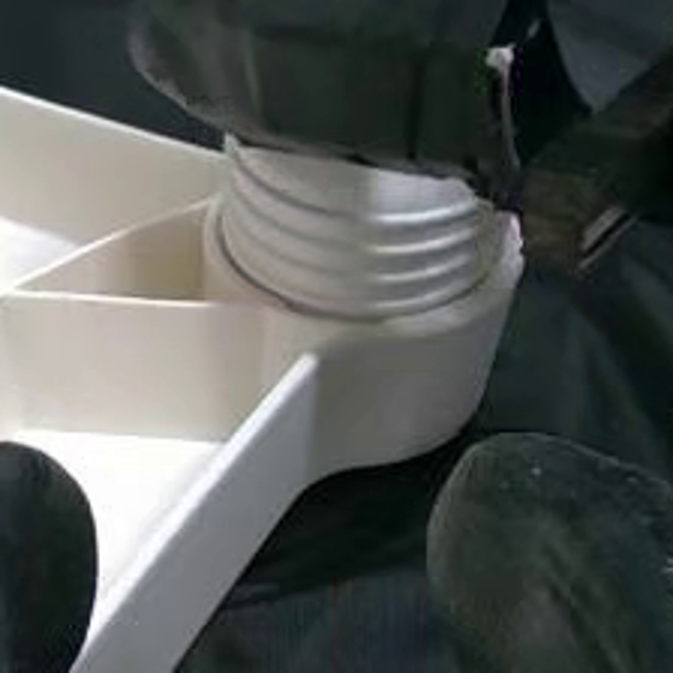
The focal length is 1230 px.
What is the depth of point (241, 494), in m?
0.19
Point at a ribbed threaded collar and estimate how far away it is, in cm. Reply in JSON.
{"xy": [365, 244], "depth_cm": 18.8}
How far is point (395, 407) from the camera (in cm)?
20.9
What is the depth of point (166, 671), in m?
0.19
